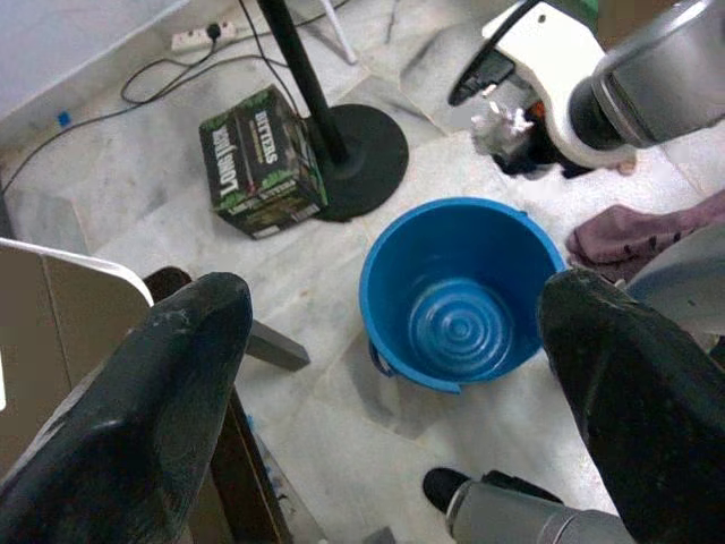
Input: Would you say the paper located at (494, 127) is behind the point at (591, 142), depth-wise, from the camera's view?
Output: yep
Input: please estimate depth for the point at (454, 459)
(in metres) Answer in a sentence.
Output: The point at (454, 459) sits 0.747 m from the camera.
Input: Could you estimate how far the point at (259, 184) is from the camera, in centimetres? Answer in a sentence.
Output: In camera coordinates, the point at (259, 184) has a depth of 82.6 cm.
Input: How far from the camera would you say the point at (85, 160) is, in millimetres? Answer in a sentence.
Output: The point at (85, 160) has a depth from the camera of 1101 mm.
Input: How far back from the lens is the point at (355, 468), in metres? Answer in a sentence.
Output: The estimated depth of the point at (355, 468) from the camera is 0.771 m.
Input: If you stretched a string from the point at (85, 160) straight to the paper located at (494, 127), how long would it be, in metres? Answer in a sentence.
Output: The 3D distance between the point at (85, 160) and the paper located at (494, 127) comes to 1.105 m.
